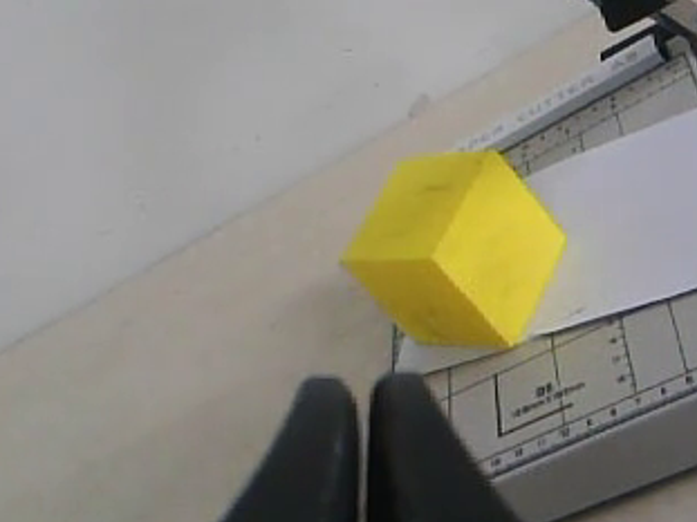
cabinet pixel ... can't see any cabinet
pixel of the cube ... [458, 249]
